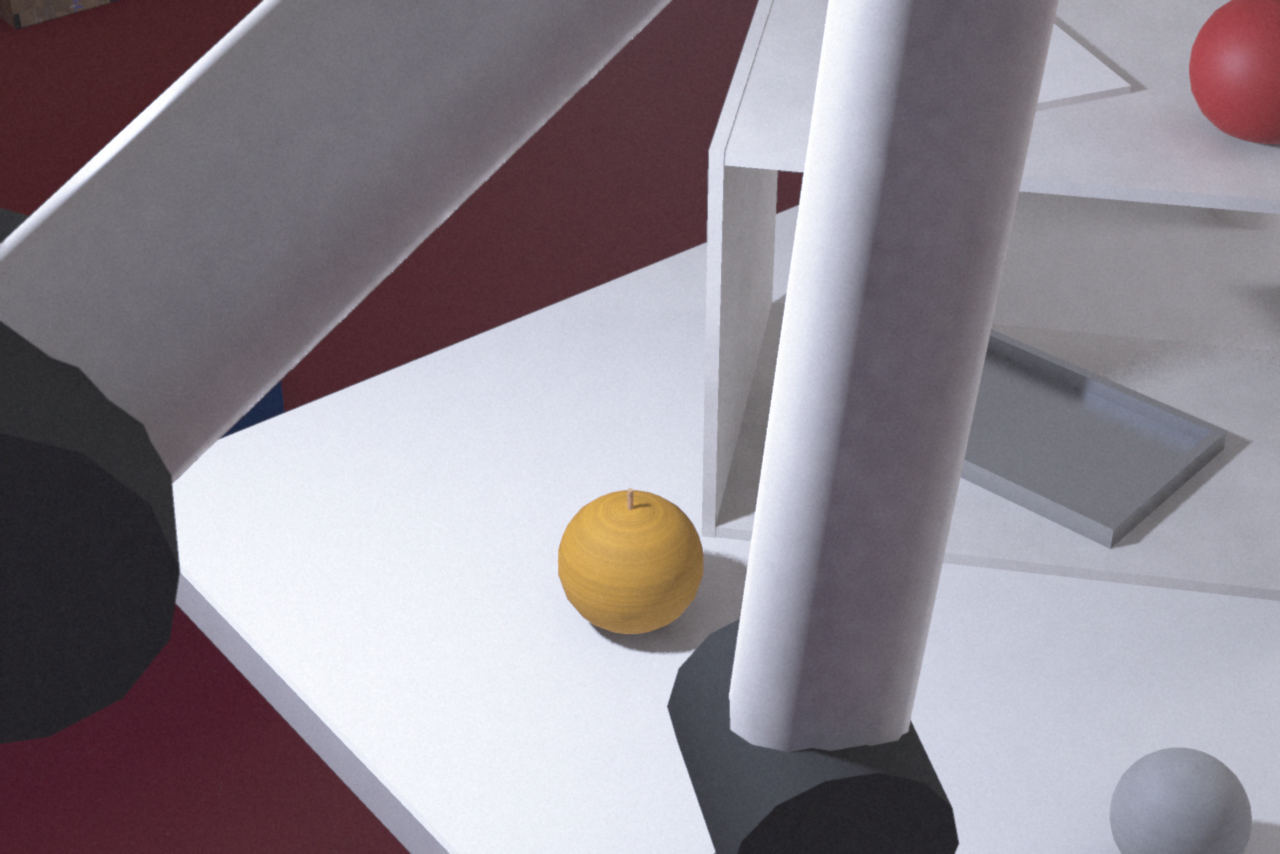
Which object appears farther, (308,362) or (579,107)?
(579,107)

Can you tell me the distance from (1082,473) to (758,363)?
184 mm

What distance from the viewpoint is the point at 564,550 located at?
98.2 centimetres

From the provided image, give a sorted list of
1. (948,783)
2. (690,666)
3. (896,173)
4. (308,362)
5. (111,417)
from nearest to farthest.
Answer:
(111,417) → (896,173) → (690,666) → (948,783) → (308,362)

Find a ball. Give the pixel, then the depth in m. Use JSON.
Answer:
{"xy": [1180, 806], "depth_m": 0.845}

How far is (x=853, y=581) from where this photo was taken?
2.233 ft

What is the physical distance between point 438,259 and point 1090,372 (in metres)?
1.99

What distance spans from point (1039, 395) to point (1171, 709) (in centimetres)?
22.7

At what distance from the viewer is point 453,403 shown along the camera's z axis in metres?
1.15

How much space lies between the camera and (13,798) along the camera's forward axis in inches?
86.98

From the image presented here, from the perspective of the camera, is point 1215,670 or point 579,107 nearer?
point 1215,670

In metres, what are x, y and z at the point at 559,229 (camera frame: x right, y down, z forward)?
(-0.113, -0.277, 3.119)

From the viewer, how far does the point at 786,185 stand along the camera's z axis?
126.82 inches

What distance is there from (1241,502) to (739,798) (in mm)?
438

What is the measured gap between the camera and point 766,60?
1.01 meters

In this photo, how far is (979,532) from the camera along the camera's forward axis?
1.05 meters

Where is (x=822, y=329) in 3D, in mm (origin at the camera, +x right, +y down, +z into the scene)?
(53, -28, 640)

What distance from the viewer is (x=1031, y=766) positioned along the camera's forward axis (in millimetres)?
932
